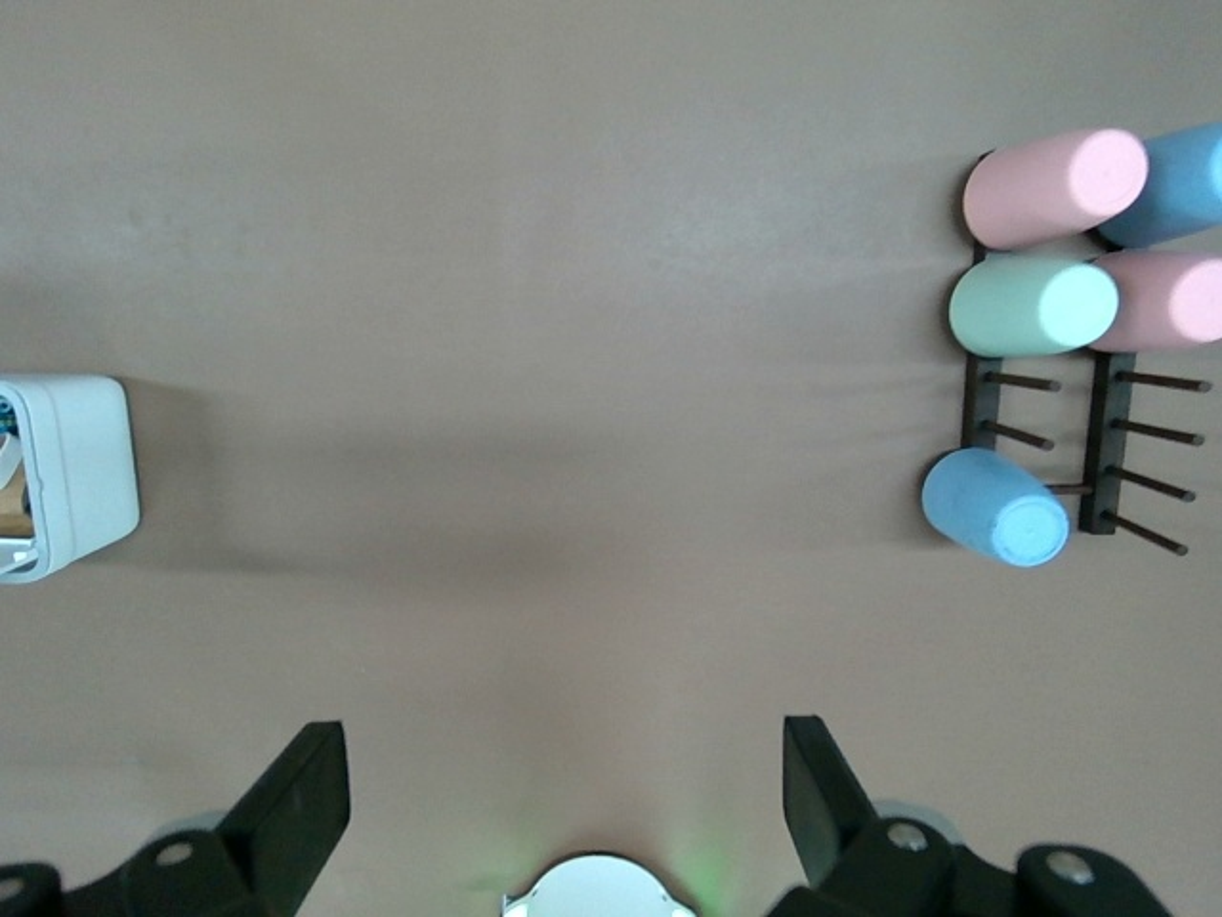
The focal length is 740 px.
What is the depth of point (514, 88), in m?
0.57
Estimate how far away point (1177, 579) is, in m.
0.64
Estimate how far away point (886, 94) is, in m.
0.56
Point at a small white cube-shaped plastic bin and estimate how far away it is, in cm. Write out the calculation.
Location: (73, 430)
Edges: (69, 375), (69, 562)
Size in pixels = 562 − 375 = 187 px
Real size ≈ 14.2 cm
Depth = focal length × real size ÷ size in pixels = 740 × 14.2 ÷ 187 = 56.2 cm
